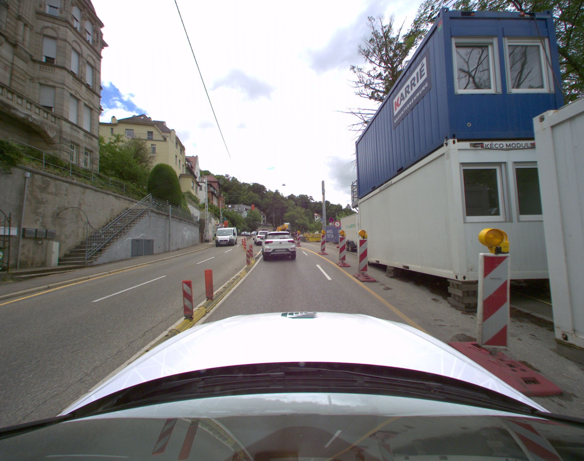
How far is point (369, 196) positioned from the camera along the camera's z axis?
29.1 feet

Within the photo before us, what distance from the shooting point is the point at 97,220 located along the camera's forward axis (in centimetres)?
1295

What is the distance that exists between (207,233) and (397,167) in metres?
29.6

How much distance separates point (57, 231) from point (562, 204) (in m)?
16.8

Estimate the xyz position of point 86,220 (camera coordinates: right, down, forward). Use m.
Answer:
(-11.65, -0.45, 12.14)

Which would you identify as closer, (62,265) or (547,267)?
(547,267)

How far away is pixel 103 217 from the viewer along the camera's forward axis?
1338cm

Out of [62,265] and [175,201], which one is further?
[175,201]

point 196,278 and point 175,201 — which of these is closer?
point 196,278

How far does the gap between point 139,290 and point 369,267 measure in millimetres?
7856

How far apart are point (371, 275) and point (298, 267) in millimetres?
3044

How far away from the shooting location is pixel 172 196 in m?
21.2

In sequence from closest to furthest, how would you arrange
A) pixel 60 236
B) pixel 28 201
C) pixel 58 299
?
pixel 58 299 → pixel 28 201 → pixel 60 236

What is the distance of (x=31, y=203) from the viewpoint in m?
9.45

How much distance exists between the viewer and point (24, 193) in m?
9.15

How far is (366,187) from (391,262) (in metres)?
3.52

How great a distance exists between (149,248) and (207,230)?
16317 millimetres

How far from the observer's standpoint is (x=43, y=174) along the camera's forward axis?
9.84 m

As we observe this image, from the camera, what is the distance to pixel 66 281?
765cm

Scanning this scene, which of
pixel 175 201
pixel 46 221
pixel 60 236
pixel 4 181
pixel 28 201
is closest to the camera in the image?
pixel 4 181

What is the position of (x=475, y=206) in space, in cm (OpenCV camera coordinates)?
(523, -66, 638)

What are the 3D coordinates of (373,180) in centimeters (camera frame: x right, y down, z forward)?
(301, -186, 851)

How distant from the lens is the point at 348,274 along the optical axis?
295 inches
